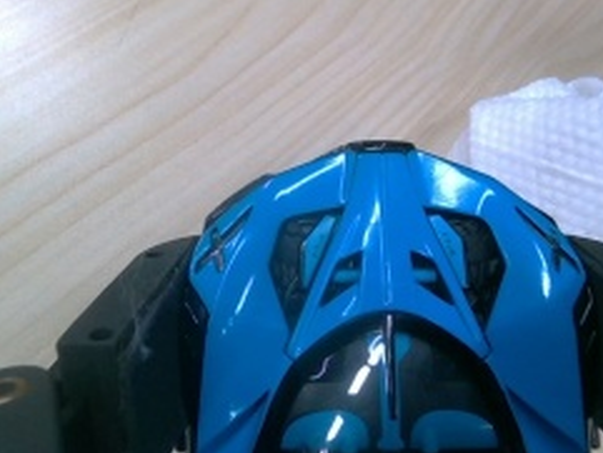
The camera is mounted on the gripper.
The actual distance between the spot at (524, 296) and the spot at (374, 53) is close to 15.9 cm.
The actual distance between the spot at (106, 88) and the spot at (76, 274) is close to 7.0 cm.
The actual distance between the spot at (416, 48) and the spot at (351, 68) is close to 3.1 cm.
